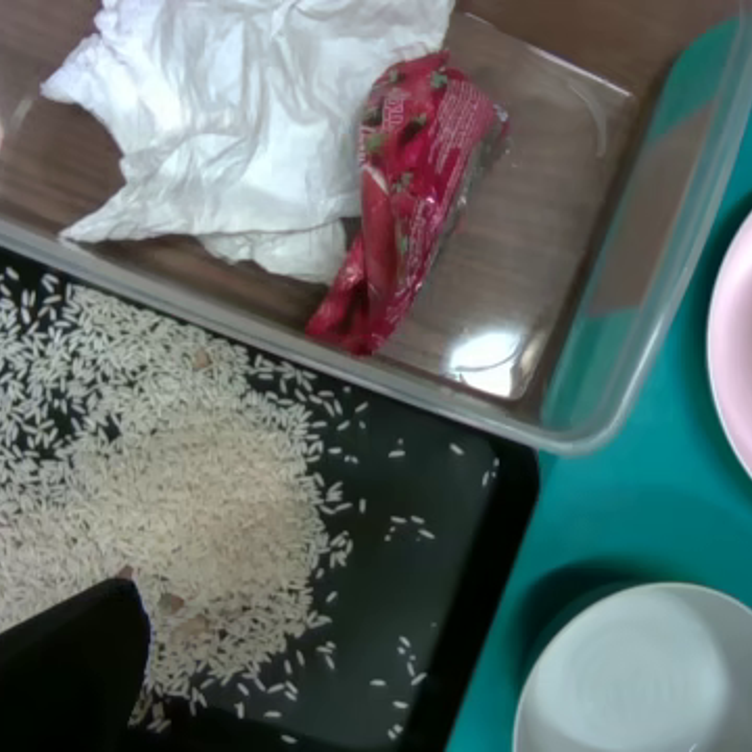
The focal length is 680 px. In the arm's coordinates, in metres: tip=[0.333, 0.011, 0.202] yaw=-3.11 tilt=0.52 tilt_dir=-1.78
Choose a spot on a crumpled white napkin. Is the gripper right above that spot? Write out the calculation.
Crumpled white napkin: at (253, 115)
Spot straight below the gripper: (407, 474)
Offset right in the picture ≈ -0.064 m
Offset up in the picture ≈ 0.141 m
Picture right, in the arm's axes = (cos(yaw), sin(yaw)) = (cos(-3.11), sin(-3.11)) = (-1.000, -0.032)
Picture up, in the arm's axes = (-sin(yaw), cos(yaw)) = (0.032, -1.000)
Move = offset right × picture right + offset up × picture up = -0.064 × (-1.000, -0.032) + 0.141 × (0.032, -1.000) = (0.069, -0.139) m
Target = tip + move = (0.333, 0.011) + (0.069, -0.139) = (0.402, -0.128) m
Length of the move = √(0.069² + (-0.139)²) = 0.155 m
Lined up (within 0.02 m)? 0.155 ≥ 0.02, so no
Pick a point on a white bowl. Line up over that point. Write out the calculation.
White bowl: at (659, 679)
Spot straight below the gripper: (407, 474)
Offset right in the picture ≈ 0.115 m
Offset up in the picture ≈ -0.094 m
Picture right, in the arm's axes = (cos(yaw), sin(yaw)) = (cos(-3.11), sin(-3.11)) = (-1.000, -0.032)
Picture up, in the arm's axes = (-sin(yaw), cos(yaw)) = (0.032, -1.000)
Move = offset right × picture right + offset up × picture up = 0.115 × (-1.000, -0.032) + (-0.094) × (0.032, -1.000) = (-0.118, 0.090) m
Target = tip + move = (0.333, 0.011) + (-0.118, 0.090) = (0.215, 0.101) m
Length of the move = √((-0.118)² + 0.090²) = 0.148 m
Lined up to begin with (within 0.02 m)? 0.148 ≥ 0.02, so no
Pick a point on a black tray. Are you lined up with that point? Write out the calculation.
Black tray: at (431, 546)
Spot straight below the gripper: (407, 474)
Offset right in the picture ≈ 0.011 m
Offset up in the picture ≈ -0.032 m
Picture right, in the arm's axes = (cos(yaw), sin(yaw)) = (cos(-3.11), sin(-3.11)) = (-1.000, -0.032)
Picture up, in the arm's axes = (-sin(yaw), cos(yaw)) = (0.032, -1.000)
Move = offset right × picture right + offset up × picture up = 0.011 × (-1.000, -0.032) + (-0.032) × (0.032, -1.000) = (-0.012, 0.032) m
Target = tip + move = (0.333, 0.011) + (-0.012, 0.032) = (0.321, 0.043) m
Length of the move = √((-0.012)² + 0.032²) = 0.034 m
Lined up (within 0.02 m)? 0.034 ≥ 0.02, so no
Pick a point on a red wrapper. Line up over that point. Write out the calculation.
Red wrapper: at (412, 199)
Spot straight below the gripper: (407, 474)
Offset right in the picture ≈ -0.003 m
Offset up in the picture ≈ 0.105 m
Picture right, in the arm's axes = (cos(yaw), sin(yaw)) = (cos(-3.11), sin(-3.11)) = (-1.000, -0.032)
Picture up, in the arm's axes = (-sin(yaw), cos(yaw)) = (0.032, -1.000)
Move = offset right × picture right + offset up × picture up = -0.003 × (-1.000, -0.032) + 0.105 × (0.032, -1.000) = (0.006, -0.105) m
Target = tip + move = (0.333, 0.011) + (0.006, -0.105) = (0.339, -0.094) m
Length of the move = √(0.006² + (-0.105)²) = 0.105 m
Lined up to begin with (within 0.02 m)? 0.105 ≥ 0.02, so no
